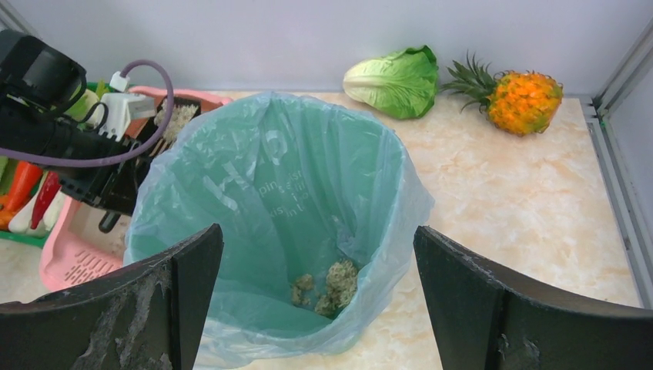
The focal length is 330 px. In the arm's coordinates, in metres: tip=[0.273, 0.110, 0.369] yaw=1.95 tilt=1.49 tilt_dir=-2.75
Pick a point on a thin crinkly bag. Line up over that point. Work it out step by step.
Thin crinkly bag: at (284, 167)
Where the gripper would land: (361, 358)
Offset right in the image ≈ -0.066 m
Offset up in the image ≈ 0.172 m
Image right, in the arm's axes = (cos(yaw), sin(yaw)) = (cos(1.95), sin(1.95)) = (-0.370, 0.929)
Image up, in the arm's axes = (-sin(yaw), cos(yaw)) = (-0.929, -0.370)
Move = offset right × image right + offset up × image up = -0.066 × (-0.370, 0.929) + 0.172 × (-0.929, -0.370) = (-0.135, -0.125) m
Target = tip + move = (0.273, 0.110) + (-0.135, -0.125) = (0.138, -0.015) m
Distance to move = √((-0.135)² + (-0.125)²) = 0.184 m
Lined up already (within 0.02 m)? 0.184 ≥ 0.02, so no
